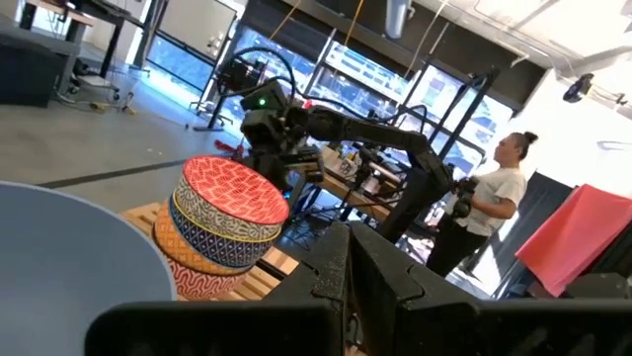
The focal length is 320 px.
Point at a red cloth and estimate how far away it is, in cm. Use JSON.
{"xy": [583, 237], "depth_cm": 301.5}
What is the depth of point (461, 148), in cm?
485.0
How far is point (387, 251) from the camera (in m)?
0.080
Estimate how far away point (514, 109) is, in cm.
454.3
